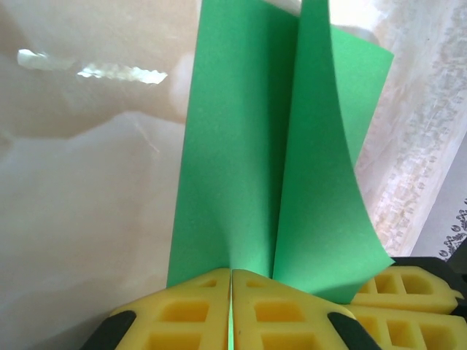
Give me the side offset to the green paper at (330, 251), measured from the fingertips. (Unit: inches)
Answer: It's 1.3 inches to the right.
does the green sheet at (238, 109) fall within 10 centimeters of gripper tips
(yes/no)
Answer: Yes.
